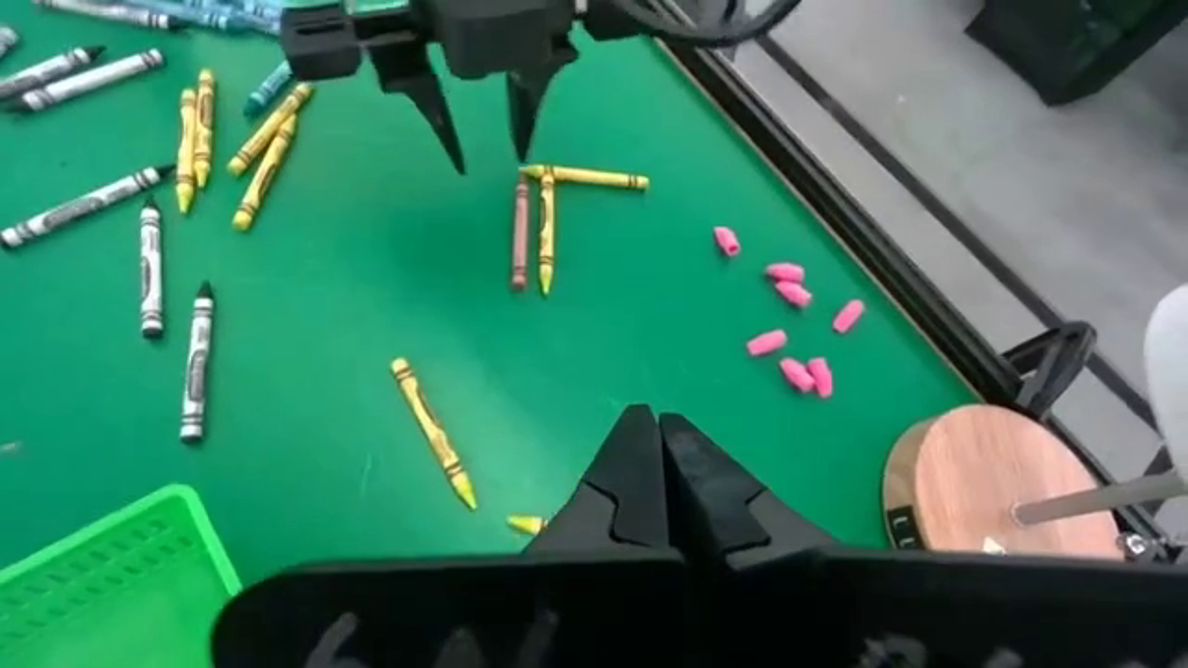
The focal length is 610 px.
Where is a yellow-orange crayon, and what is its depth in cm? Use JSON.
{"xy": [633, 182], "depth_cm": 45.6}
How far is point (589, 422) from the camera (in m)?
0.365
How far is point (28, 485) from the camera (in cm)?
29.2
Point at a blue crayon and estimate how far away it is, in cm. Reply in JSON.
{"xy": [266, 93], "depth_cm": 42.1}
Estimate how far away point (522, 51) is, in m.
0.284
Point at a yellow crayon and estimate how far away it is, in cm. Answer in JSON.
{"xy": [439, 442], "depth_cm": 33.6}
